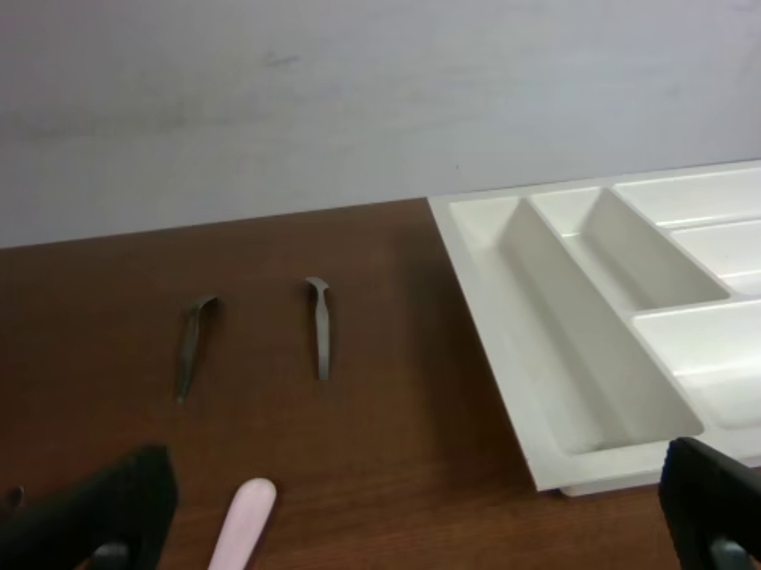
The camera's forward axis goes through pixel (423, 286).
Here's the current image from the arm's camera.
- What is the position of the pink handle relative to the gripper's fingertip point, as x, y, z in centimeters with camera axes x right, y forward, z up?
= (-9.0, 18.4, -7.9)
